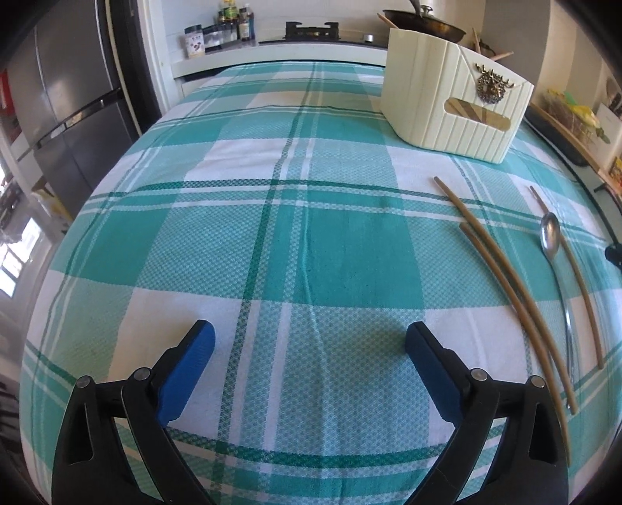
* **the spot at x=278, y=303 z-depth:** 12cm
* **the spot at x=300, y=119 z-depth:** 24cm
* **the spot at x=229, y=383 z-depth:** 10cm
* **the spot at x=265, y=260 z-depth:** 14cm
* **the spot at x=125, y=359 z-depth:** 10cm
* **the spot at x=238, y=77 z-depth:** 40cm
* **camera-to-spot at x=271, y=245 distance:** 14cm
